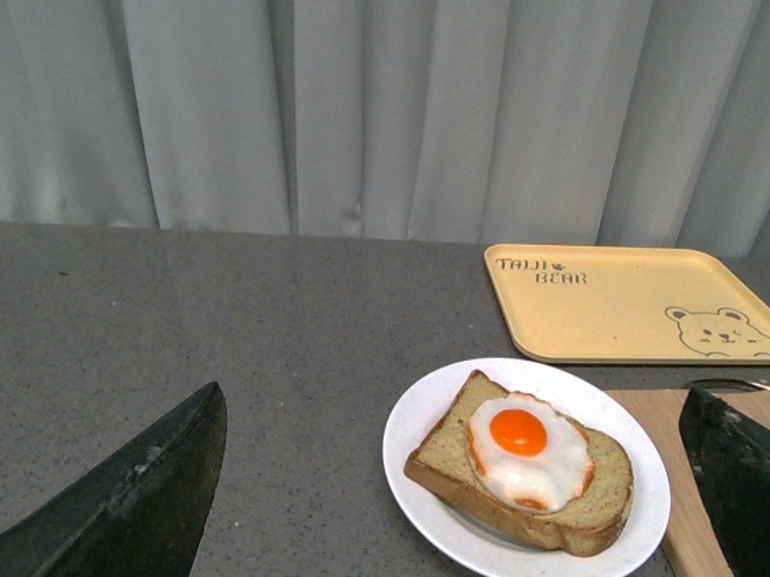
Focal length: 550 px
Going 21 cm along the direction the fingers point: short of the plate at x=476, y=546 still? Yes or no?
no
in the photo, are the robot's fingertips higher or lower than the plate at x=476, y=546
higher
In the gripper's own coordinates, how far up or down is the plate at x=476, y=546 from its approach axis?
down by 23.4 cm
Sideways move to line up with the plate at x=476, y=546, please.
right by 3.9 cm
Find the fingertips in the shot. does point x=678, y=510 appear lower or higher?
lower
